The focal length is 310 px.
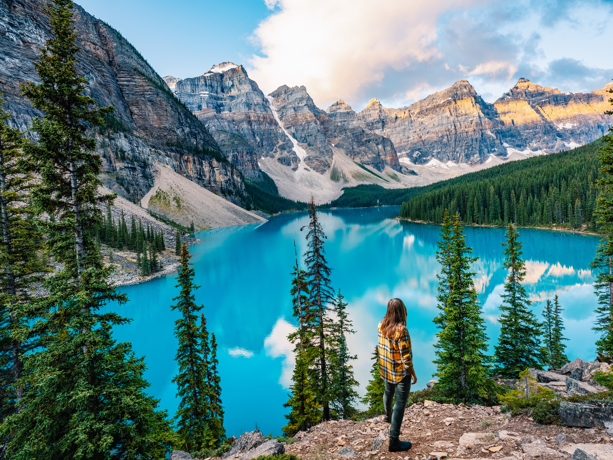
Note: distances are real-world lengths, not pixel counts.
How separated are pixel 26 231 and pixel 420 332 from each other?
24.7 m

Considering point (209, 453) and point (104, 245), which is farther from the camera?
point (104, 245)

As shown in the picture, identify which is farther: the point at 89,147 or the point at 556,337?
the point at 556,337

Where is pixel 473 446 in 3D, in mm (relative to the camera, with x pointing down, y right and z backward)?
(4250, 3300, -5667)

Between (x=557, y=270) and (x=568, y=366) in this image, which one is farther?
(x=557, y=270)

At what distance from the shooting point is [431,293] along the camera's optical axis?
34255mm

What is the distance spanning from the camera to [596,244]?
47.2 meters

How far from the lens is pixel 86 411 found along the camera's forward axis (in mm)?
8088

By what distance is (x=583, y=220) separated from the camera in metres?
63.1

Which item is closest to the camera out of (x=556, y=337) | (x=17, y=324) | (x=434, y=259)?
(x=17, y=324)

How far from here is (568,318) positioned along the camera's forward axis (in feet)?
78.7

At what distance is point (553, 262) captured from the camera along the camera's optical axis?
136 ft

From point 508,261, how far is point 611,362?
6.70 metres

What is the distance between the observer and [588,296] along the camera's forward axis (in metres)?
28.4

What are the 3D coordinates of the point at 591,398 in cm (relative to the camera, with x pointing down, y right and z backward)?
(408, 689, -659)

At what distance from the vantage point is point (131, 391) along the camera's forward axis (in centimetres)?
830

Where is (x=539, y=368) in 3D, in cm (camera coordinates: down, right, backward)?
(697, 1175, -1406)

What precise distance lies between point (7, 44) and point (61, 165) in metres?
111

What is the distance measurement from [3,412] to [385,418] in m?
13.8

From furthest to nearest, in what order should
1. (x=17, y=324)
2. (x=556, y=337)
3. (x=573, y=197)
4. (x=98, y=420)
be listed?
(x=573, y=197) > (x=556, y=337) > (x=17, y=324) > (x=98, y=420)

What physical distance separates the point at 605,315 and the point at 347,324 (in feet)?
59.8

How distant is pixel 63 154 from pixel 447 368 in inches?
559

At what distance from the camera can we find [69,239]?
8779 mm
